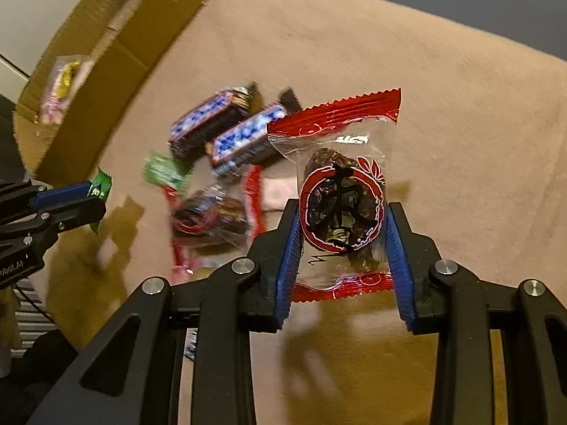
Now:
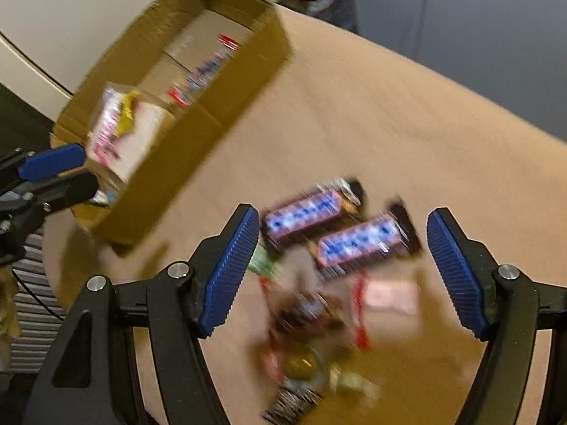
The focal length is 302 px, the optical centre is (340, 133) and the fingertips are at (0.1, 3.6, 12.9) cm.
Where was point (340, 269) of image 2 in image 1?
[231, 162]
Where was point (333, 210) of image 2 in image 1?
[223, 105]
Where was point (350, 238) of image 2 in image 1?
[240, 131]
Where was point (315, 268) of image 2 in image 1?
[211, 167]
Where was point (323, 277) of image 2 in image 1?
[217, 175]
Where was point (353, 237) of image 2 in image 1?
[243, 130]
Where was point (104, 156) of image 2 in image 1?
[51, 116]
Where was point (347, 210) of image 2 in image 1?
[236, 104]
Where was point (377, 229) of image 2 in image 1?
[266, 118]
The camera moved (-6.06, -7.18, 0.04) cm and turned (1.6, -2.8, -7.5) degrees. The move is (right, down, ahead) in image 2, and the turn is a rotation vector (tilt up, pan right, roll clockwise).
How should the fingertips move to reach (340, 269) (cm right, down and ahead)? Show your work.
Same point in image 1: (231, 162)
Lens distortion: too large to triangulate
Depth ≈ 18.0 cm
Right of the camera ≈ 0.0 cm
Down from the camera ≈ 8.7 cm
Offset = (right, down, depth) − fingertips = (0.0, 8.7, 18.0) − (0.1, 3.6, 12.9) = (-0.1, 5.1, 5.1) cm
Would closing now pinch that exact spot? no
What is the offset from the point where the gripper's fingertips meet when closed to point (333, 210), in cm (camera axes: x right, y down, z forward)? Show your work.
Same point in image 1: (223, 105)
Lens distortion: small
Corrected for the turn = (223, 105) rotated by (-1.6, 2.8, 7.5) degrees = (244, 100)
Shift in y = 100 − 210 = -110 px
Pixels from centre = 100 − 133 = -33 px
Depth = (focal length × move down − pixels from centre × move ahead) ÷ shift = (302 × (-7.18) − (-33) × 0.04) ÷ (-110) = (-2168.36 − (-1.32)) ÷ (-110) = -2167.04 ÷ (-110) = 19.7 cm
Right of the camera = (x − centre x) × depth ÷ focal length = (333 − 340) × 19.7 ÷ 302 = -0.5 cm
Down from the camera = (y − centre y) × depth ÷ focal length = (210 − 133) × 19.7 ÷ 302 = 5.0 cm
Offset = (right, down, depth) − fingertips = (-0.5, 5.0, 19.7) − (0.1, 3.6, 12.9) = (-0.6, 1.4, 6.8) cm
Would closing now pinch that exact spot? no
